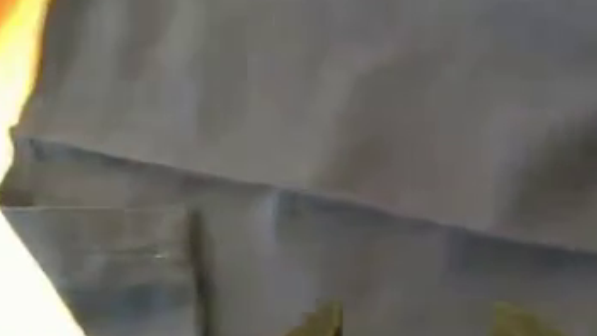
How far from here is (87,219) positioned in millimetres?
210

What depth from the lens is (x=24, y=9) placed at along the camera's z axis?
238 mm

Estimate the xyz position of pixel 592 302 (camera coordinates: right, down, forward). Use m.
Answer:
(0.086, 0.039, 0.150)

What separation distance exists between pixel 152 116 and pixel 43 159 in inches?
1.88

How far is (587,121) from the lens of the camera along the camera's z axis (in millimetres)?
161

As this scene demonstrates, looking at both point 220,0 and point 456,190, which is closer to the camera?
point 456,190

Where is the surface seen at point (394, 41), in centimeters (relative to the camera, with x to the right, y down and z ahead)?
(3.2, -4.1, 18.6)

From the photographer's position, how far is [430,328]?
16.3cm

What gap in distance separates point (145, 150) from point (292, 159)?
5.6 cm

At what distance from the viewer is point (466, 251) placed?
16.4 centimetres

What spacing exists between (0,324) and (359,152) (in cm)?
14.9

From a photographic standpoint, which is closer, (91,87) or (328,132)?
(328,132)

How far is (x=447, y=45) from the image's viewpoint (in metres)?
0.180

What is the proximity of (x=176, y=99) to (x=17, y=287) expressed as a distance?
0.303ft

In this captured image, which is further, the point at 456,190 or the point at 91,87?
the point at 91,87

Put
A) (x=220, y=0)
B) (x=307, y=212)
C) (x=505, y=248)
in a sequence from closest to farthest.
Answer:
(x=505, y=248), (x=307, y=212), (x=220, y=0)

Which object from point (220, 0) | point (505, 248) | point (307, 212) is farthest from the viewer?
point (220, 0)

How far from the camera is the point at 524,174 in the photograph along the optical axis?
0.163m

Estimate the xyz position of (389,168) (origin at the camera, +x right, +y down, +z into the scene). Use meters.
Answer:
(0.030, 0.000, 0.177)

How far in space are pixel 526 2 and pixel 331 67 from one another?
6.6cm

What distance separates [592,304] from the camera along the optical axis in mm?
149

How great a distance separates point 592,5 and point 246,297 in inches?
5.68

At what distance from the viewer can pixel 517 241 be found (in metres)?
0.160
